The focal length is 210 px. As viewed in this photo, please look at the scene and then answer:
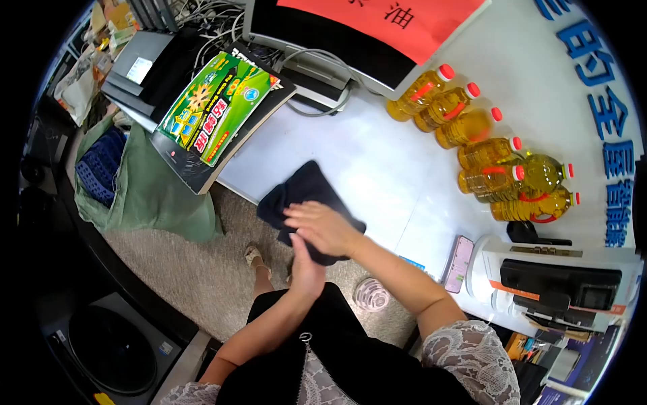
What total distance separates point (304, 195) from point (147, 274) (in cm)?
152.6

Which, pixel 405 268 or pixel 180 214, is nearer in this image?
pixel 405 268

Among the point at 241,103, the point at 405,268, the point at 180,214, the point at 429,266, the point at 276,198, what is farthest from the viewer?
the point at 180,214

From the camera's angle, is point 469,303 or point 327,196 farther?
point 469,303

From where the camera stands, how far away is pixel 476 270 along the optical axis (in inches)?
19.13

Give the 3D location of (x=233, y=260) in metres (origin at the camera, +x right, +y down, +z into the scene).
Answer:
(-0.613, 0.317, 1.127)

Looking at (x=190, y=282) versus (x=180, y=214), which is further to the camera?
(x=190, y=282)

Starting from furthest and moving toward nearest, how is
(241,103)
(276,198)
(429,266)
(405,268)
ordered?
(429,266)
(276,198)
(405,268)
(241,103)

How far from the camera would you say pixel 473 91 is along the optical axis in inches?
11.74

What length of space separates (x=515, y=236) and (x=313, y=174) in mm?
762

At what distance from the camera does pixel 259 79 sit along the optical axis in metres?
0.269

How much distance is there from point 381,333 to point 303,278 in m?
1.233

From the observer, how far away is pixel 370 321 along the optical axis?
1279mm

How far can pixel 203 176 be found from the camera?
0.852ft

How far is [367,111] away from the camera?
47.2cm

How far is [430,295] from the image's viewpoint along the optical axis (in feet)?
0.989

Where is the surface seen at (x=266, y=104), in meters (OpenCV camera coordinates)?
(-0.105, -0.162, 0.284)

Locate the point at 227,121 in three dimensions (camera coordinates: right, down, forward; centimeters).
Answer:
(-15.9, -12.9, 26.1)

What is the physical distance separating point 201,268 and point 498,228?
155.1 centimetres

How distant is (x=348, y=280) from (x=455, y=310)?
103.4 centimetres

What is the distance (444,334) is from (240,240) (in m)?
1.177

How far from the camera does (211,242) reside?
110.5 centimetres

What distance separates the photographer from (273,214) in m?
0.379
